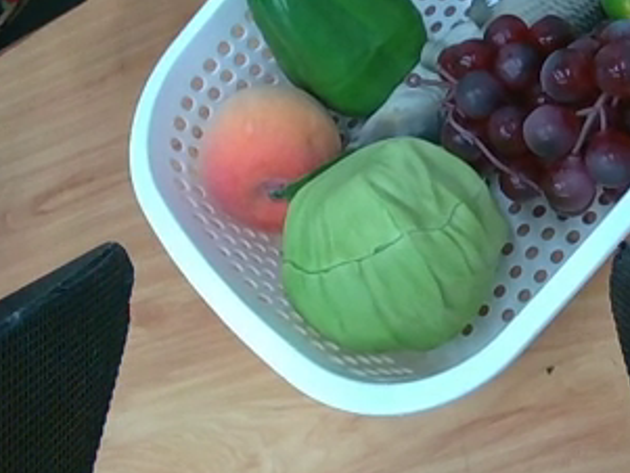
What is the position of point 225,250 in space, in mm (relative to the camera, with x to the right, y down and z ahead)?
(-42, 6, 391)

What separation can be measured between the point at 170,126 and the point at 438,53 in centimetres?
14.0

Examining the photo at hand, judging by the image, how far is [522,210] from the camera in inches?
15.26

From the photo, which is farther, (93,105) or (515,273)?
(93,105)

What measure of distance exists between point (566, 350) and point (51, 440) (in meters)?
0.29

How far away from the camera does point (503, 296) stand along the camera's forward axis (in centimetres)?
38.2

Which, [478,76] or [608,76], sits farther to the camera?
[478,76]

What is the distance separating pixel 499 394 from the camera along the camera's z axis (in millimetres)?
376

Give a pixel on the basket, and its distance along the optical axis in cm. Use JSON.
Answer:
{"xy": [222, 277], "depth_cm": 36.1}

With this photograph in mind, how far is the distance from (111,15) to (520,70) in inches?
13.98

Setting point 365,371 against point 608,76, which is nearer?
point 608,76

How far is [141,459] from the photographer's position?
45.6 cm

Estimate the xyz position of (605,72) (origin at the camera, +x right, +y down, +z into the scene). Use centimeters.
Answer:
(10.6, -5.9, 28.3)

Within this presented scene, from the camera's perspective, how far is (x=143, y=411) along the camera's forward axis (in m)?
0.47

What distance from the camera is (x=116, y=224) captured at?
0.52m

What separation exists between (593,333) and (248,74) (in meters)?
0.22

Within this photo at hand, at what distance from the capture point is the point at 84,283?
0.13 m

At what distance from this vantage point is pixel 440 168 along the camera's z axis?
333 mm
